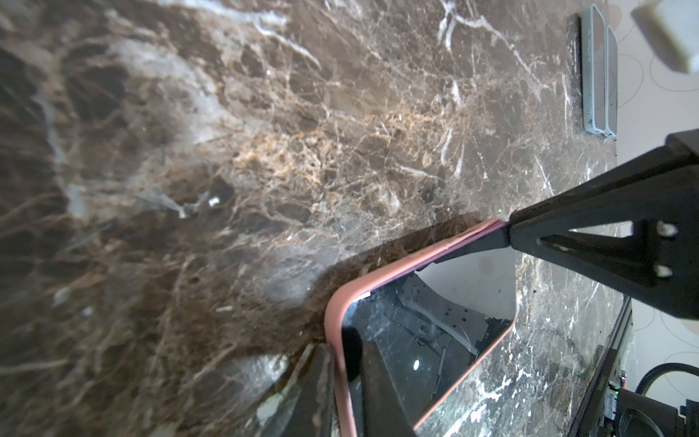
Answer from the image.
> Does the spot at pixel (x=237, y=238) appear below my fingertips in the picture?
No.
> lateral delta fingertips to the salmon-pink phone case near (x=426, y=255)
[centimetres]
I'd say 4.1 centimetres to the right.
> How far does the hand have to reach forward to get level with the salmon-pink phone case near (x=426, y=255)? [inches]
The salmon-pink phone case near (x=426, y=255): 1.6 inches.
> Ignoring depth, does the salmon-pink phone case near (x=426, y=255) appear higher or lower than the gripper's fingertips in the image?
The salmon-pink phone case near (x=426, y=255) is higher in the image.
